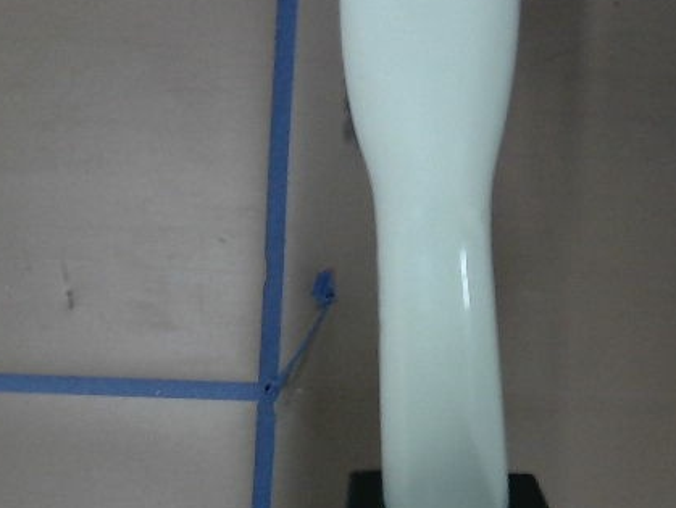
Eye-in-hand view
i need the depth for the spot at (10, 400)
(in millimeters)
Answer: 391 mm.
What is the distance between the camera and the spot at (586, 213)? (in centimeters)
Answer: 36 cm.
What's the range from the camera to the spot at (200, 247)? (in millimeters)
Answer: 376 mm.
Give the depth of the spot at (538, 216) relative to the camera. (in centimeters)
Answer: 36 cm.
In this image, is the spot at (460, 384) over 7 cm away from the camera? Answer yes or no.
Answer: Yes.
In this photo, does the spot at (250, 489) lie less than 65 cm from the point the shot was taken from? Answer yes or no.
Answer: Yes.
